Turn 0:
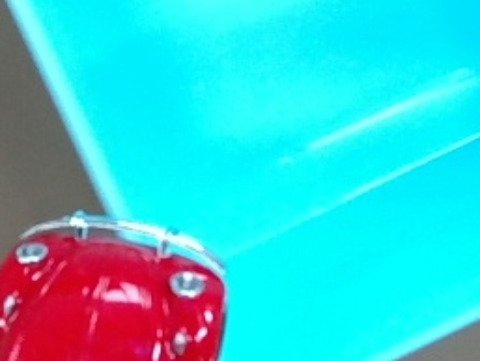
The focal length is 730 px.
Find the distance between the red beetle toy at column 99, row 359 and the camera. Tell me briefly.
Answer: I'd estimate 11.7 centimeters.
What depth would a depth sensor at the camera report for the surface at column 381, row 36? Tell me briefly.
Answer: Close to 33.9 centimeters.
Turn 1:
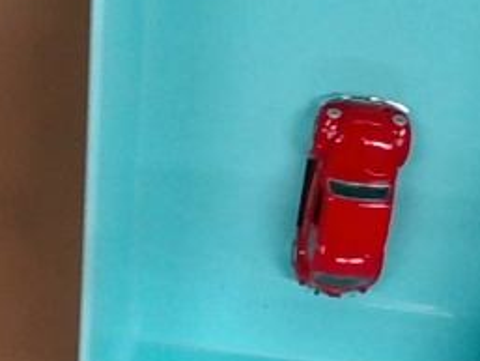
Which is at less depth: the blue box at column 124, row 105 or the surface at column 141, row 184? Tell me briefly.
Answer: The blue box at column 124, row 105 is nearer the lens.
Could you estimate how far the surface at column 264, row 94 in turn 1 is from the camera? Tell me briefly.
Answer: The camera is 37.6 centimeters from the surface at column 264, row 94 in turn 1.
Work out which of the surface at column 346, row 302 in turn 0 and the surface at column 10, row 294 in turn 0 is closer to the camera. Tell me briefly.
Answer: That's the surface at column 10, row 294 in turn 0.
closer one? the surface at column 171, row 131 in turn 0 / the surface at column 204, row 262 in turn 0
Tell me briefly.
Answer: Going with the surface at column 204, row 262 in turn 0.
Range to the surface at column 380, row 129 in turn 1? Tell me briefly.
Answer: 36.1 centimeters from the camera.
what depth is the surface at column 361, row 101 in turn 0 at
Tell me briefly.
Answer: It's 34.5 centimeters away.
